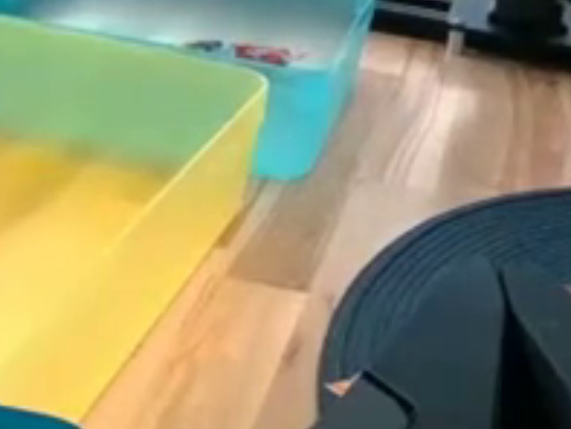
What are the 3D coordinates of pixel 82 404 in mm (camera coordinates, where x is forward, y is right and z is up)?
(332, -66, -63)

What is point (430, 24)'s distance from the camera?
74.0 cm

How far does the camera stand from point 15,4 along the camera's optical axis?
2.164 ft

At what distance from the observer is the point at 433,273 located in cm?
43.2

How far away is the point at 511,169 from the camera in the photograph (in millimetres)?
548

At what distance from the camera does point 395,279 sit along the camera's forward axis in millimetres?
426

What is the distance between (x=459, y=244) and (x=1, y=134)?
9.76 inches

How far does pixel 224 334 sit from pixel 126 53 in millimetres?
163

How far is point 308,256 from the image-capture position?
447 millimetres

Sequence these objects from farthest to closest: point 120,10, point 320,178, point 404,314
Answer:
1. point 120,10
2. point 320,178
3. point 404,314

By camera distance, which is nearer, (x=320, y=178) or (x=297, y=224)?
(x=297, y=224)

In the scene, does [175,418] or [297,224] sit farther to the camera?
[297,224]

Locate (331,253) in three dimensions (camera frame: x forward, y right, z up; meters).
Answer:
(0.450, 0.023, -0.018)

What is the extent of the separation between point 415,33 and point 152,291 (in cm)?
44.2

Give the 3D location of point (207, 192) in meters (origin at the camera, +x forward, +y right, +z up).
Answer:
(0.408, -0.032, 0.010)

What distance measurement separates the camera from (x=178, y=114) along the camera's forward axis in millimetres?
482

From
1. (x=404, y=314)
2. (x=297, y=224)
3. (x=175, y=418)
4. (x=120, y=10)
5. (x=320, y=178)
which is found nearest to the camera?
(x=175, y=418)

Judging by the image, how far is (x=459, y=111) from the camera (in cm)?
61.8

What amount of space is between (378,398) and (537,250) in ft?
1.318

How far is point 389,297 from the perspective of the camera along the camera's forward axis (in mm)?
414

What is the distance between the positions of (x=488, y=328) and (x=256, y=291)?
1.106 ft

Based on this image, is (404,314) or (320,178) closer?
(404,314)

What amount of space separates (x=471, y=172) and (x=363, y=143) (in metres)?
0.067
